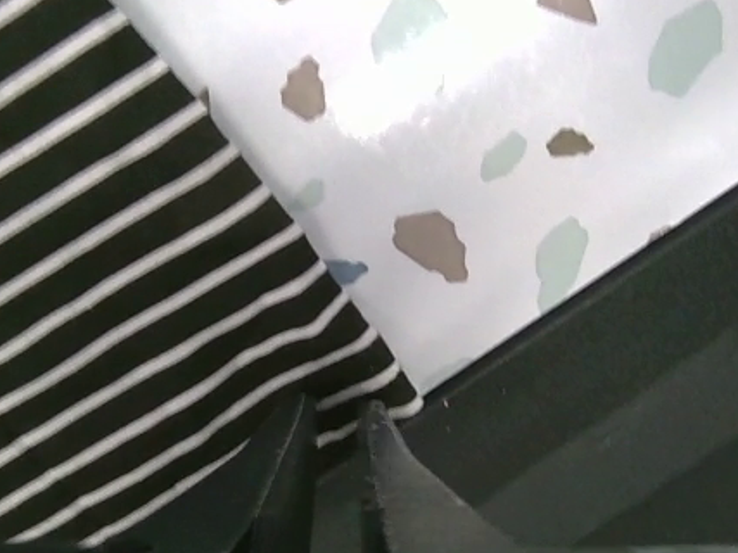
Would you say the surface at [142, 367] or the surface at [650, 412] is farther from the camera?
the surface at [650, 412]
Give me the depth of the surface at [683, 132]. (Unit: inches)
5.8 inches
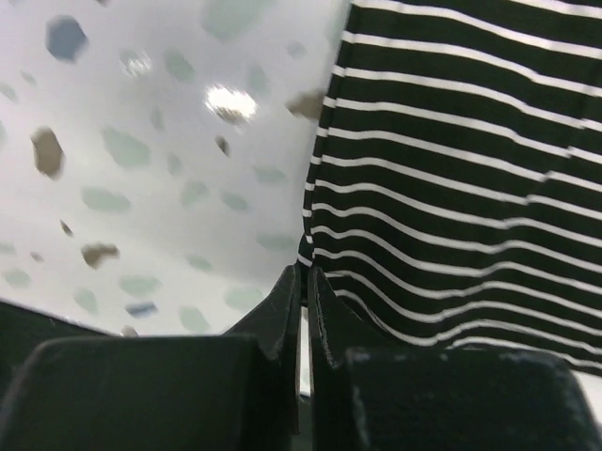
Would you say the surface at [249, 150] or the surface at [364, 311] is farther from the camera?
the surface at [364, 311]
Give me the depth of the surface at [137, 68]. (Unit: inches)
5.1 inches
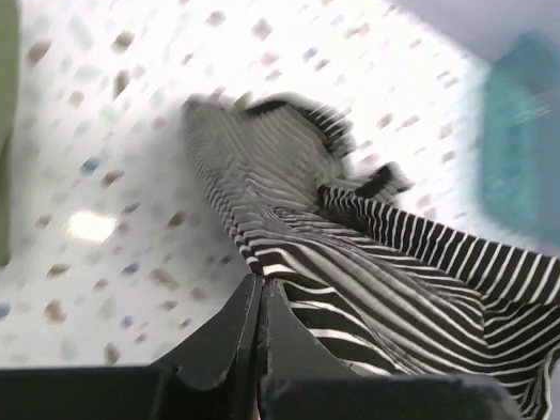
Would you say the surface at [373, 169] or the surface at [247, 104] is farther from the camera?
the surface at [373, 169]
Give me the depth of the surface at [424, 126]. (Unit: inches)
25.4 inches
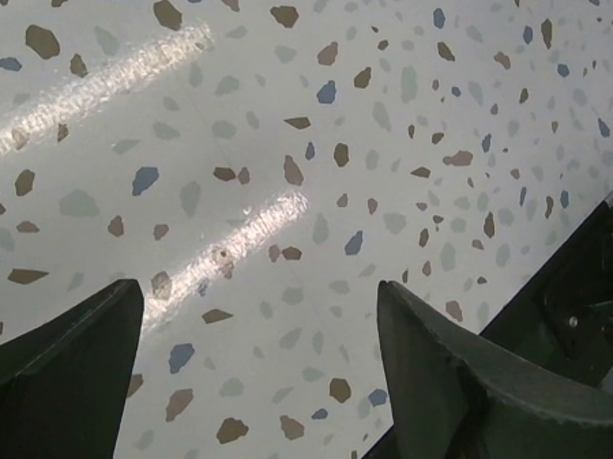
Would you say the surface at [364, 138] or the surface at [493, 413] is farther from the camera?
the surface at [364, 138]
Give me the depth of the surface at [421, 288]. (Unit: inches)
15.4 inches
